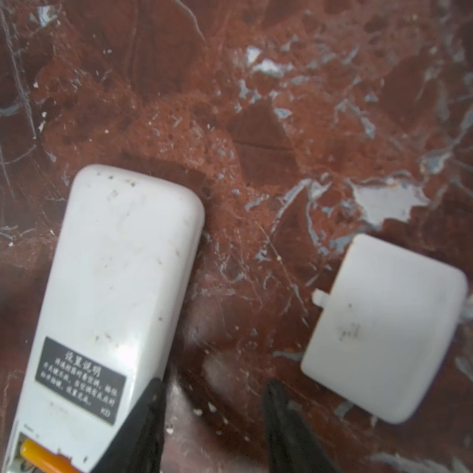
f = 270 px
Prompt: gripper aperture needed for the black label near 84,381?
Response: 1.7 cm

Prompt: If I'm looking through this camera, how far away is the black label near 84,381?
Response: 9.8 cm

